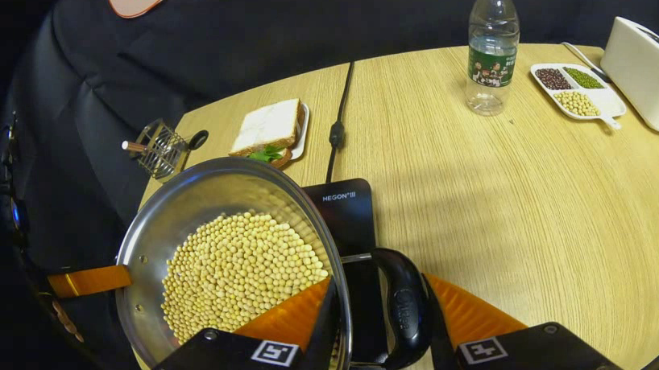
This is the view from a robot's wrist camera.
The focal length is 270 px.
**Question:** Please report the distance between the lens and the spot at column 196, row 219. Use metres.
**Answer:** 0.26 m

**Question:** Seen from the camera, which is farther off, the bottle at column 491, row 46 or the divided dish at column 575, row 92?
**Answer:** the divided dish

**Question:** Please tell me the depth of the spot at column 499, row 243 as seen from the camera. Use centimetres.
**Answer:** 22 cm

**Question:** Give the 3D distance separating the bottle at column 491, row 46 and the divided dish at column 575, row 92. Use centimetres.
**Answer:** 21 cm

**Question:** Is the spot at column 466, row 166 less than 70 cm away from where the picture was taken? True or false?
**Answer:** true

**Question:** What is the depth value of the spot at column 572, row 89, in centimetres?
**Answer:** 24 cm

